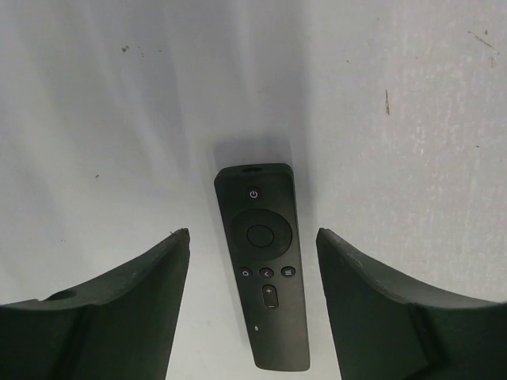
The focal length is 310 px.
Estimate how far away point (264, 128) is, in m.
0.15
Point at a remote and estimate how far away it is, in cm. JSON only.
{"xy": [256, 195], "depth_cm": 14.9}
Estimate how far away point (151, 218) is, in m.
0.18
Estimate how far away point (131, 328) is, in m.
0.09
